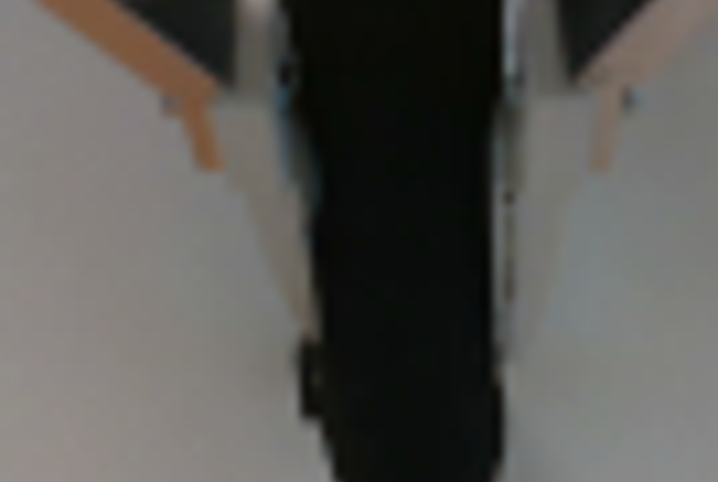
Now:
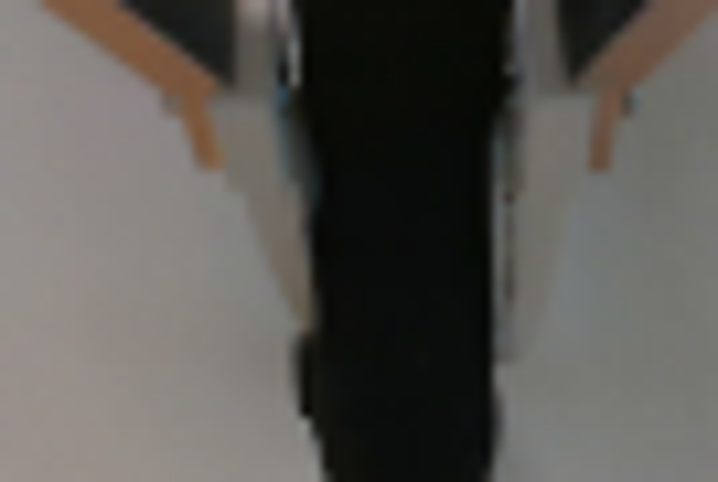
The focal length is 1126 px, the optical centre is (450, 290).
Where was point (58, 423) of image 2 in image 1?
out of view
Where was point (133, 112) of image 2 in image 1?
out of view
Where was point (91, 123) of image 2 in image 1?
out of view
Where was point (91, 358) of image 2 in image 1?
out of view
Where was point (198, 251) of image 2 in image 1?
out of view
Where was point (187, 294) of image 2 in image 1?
out of view
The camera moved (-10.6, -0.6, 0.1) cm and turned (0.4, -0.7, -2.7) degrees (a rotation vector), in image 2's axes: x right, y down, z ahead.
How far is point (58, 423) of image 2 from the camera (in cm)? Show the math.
In image 1: out of view, so can't triangulate
Estimated depth ≈ 46.3 cm
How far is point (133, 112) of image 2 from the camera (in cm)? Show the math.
In image 1: out of view, so can't triangulate
Estimated depth ≈ 38.3 cm
